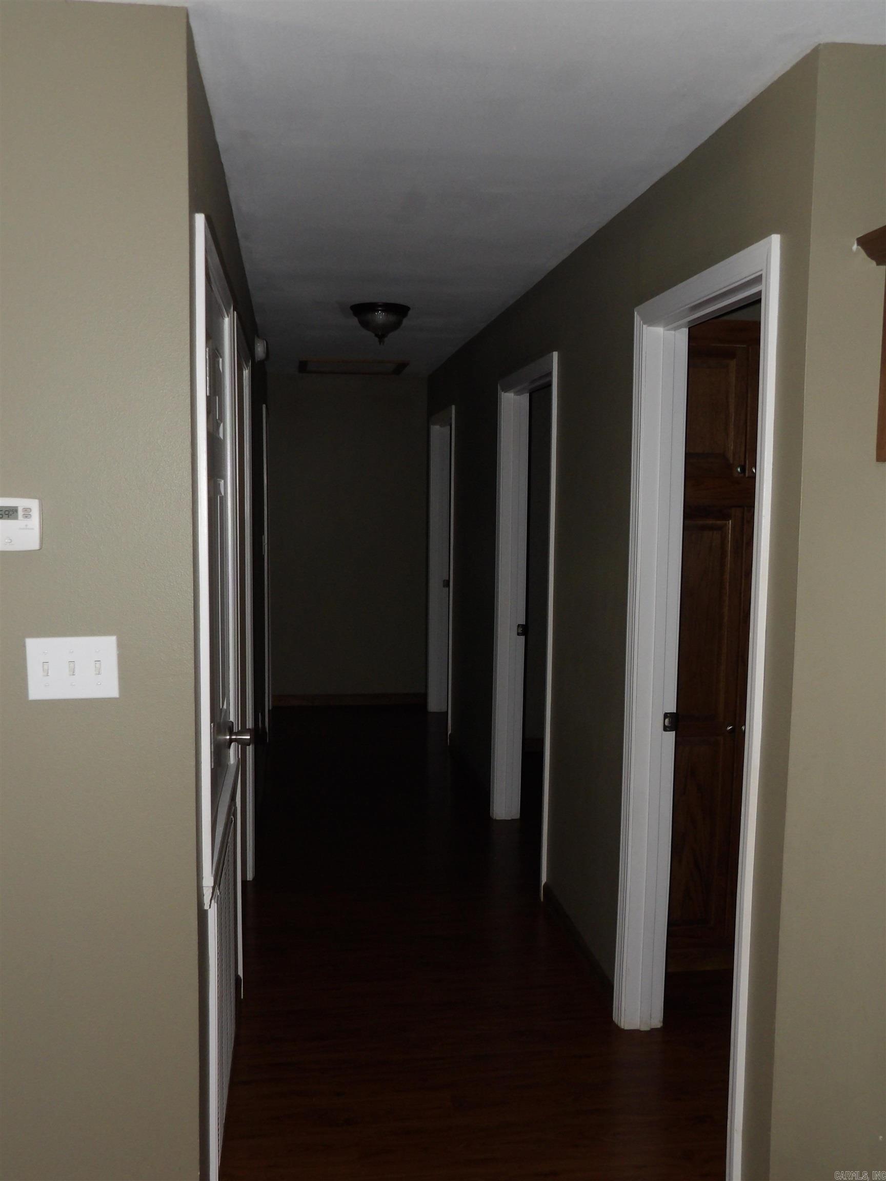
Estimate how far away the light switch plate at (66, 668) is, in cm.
175.5
